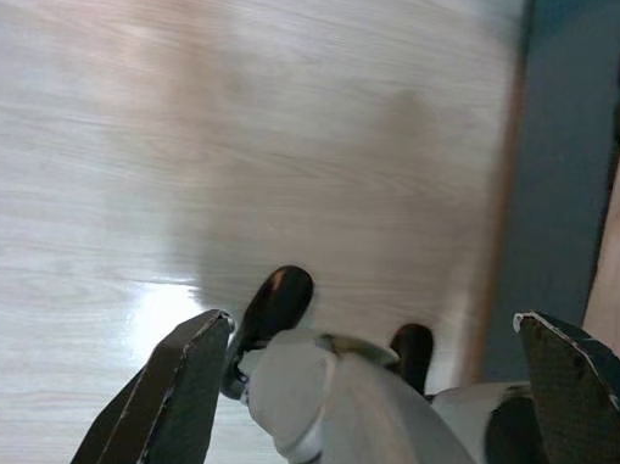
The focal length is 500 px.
Q: How much distance lies between the surface at (144, 96) and the surface at (228, 179), point to point, in inches? Roughly is fine. Answer in a sentence.
A: They're about 6 inches apart.
Q: what depth is the surface at (144, 96) at
[inches] Roughly is fine. Tell me briefly.
A: Maybe 25 inches.
Q: Of the surface at (165, 439) and the surface at (11, 6), which is a longer way from the camera? Answer in a sentence.
A: The more distant is the surface at (11, 6).
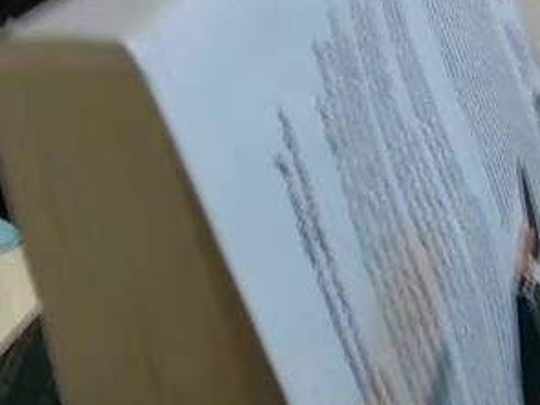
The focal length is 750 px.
Q: How much distance lies between the surface at (425, 8) and the surface at (140, 391), point to point, in inches? Roughly is fine. Answer in a sentence.
A: They're about 3 inches apart.
Q: Of the surface at (61, 350) and the surface at (425, 8), which is a longer way from the camera? Answer in a sentence.
A: The more distant is the surface at (425, 8).
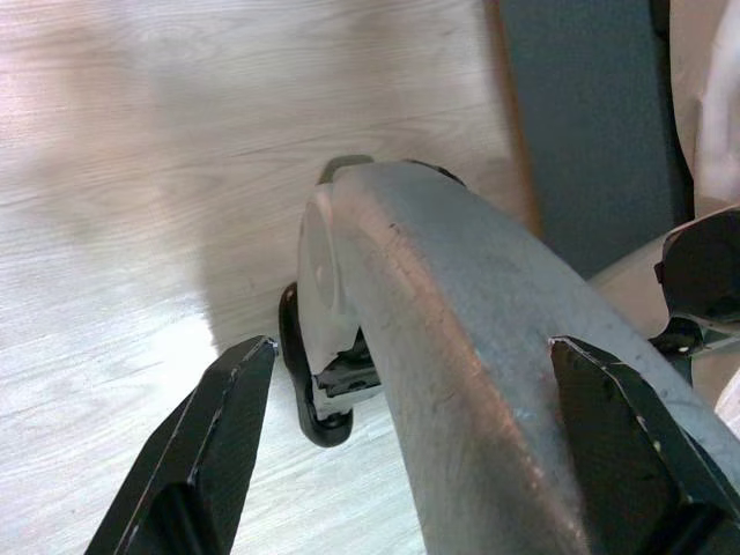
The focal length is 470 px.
Q: How much distance lies between the surface at (547, 472) and the surface at (716, 177), point to point, in inches? Roughly is fine. Answer in a sentence.
A: They're about 16 inches apart.
Q: Of the surface at (547, 472) and the surface at (296, 80), which is a longer way from the camera? Answer in a sentence.
A: The more distant is the surface at (296, 80).
